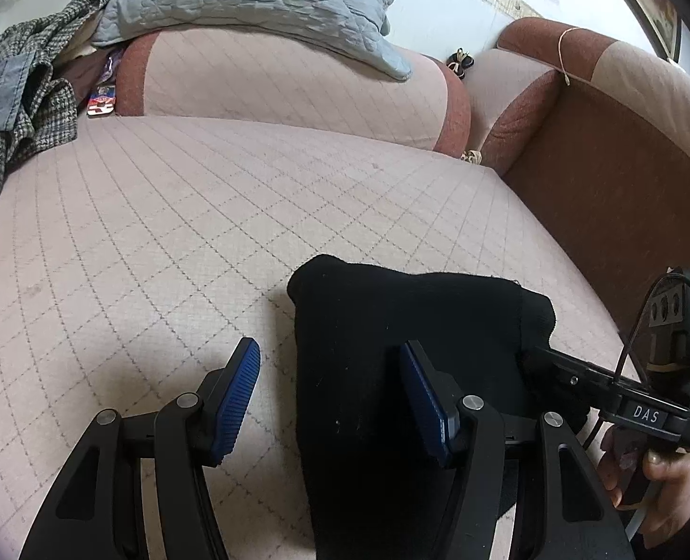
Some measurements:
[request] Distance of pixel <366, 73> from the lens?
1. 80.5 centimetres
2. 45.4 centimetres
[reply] 2. 45.4 centimetres
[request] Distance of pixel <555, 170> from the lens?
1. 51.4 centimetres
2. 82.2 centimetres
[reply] 1. 51.4 centimetres
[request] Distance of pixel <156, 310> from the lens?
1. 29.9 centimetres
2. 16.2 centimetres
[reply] 2. 16.2 centimetres
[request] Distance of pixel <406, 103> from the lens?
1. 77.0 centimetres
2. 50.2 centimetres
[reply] 2. 50.2 centimetres
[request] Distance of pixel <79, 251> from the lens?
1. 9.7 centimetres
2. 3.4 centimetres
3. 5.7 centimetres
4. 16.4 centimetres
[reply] 4. 16.4 centimetres
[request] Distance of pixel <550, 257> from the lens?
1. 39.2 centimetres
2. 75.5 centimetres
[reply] 1. 39.2 centimetres
